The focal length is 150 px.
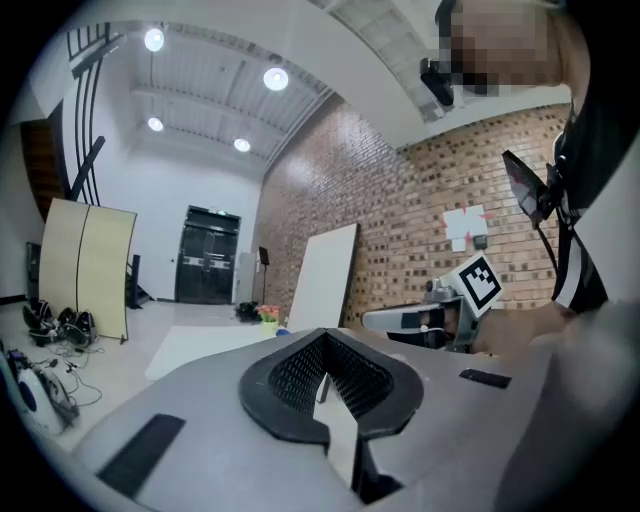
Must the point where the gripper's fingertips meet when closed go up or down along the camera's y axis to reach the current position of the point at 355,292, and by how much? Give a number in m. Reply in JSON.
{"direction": "down", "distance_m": 0.338}

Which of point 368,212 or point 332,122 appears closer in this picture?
point 368,212

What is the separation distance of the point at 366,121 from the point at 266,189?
13.997 feet

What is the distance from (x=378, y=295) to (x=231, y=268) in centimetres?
527.7

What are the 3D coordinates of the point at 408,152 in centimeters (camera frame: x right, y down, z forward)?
(84.8, -102.4, 122.0)

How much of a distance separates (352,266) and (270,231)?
3.04 m

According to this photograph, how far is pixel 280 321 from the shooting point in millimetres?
2762

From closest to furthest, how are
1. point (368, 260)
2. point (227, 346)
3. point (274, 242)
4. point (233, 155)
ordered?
point (227, 346) → point (368, 260) → point (274, 242) → point (233, 155)

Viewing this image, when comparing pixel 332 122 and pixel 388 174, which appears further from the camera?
pixel 332 122

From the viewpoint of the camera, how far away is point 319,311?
1527 mm

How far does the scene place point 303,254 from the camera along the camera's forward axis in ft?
7.91

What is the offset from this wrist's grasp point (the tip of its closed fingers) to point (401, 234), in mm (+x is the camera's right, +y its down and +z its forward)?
(676, -234, 1123)

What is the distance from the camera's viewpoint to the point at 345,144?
78.56 inches

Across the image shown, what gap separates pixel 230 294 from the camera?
484.9 centimetres

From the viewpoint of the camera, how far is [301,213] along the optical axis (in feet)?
8.76

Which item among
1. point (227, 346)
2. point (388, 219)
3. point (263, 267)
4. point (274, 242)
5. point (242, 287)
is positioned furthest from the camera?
point (242, 287)

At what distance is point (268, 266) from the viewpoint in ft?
11.88

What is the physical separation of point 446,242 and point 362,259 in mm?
789

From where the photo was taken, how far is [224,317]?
3.36m

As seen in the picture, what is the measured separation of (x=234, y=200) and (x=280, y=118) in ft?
10.87

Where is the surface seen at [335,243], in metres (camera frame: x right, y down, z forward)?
(0.141, -0.134, 1.734)

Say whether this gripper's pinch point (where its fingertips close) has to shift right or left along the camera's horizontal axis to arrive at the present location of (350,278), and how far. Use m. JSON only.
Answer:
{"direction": "right", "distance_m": 0.253}

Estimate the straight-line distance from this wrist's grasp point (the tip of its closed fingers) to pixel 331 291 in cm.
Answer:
143.0

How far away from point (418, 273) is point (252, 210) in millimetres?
5997

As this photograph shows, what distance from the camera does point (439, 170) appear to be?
39.07 inches

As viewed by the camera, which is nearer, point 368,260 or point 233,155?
point 368,260

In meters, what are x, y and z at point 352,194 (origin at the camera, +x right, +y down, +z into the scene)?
(0.358, -0.744, 1.761)
